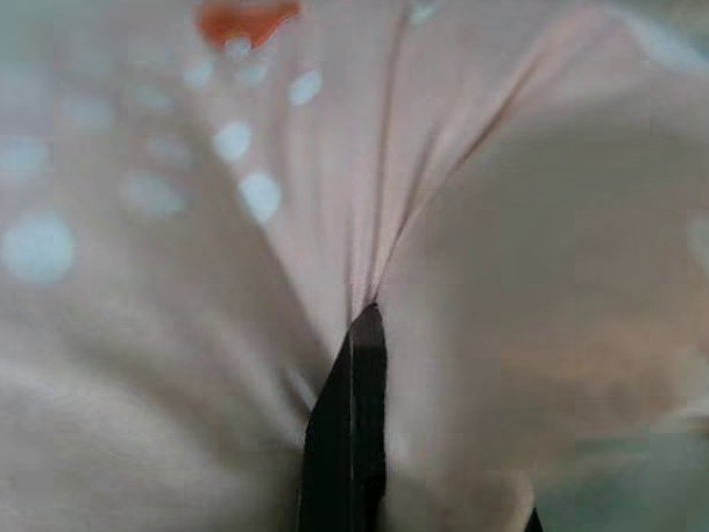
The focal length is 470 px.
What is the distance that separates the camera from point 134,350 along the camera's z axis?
78mm

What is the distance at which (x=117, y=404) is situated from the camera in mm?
72

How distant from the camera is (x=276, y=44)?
13.5cm

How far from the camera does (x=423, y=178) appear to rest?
0.372 feet

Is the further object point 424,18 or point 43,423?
point 424,18

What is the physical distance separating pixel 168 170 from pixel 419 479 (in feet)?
0.28

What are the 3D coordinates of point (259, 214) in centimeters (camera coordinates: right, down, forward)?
(-2.2, -1.2, 10.8)

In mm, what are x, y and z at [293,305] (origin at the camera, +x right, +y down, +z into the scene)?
(-13, 8, 98)

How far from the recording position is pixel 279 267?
103mm

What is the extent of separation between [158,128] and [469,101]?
7.9 centimetres

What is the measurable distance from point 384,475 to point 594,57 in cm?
12.3

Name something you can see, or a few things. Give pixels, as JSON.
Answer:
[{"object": "pink pillow", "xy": [213, 277]}]

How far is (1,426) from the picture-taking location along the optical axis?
70 mm

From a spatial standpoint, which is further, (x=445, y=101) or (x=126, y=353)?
(x=445, y=101)

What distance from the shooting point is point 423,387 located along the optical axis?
0.08m

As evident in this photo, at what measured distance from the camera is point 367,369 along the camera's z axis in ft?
0.25

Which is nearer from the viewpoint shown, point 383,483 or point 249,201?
point 383,483
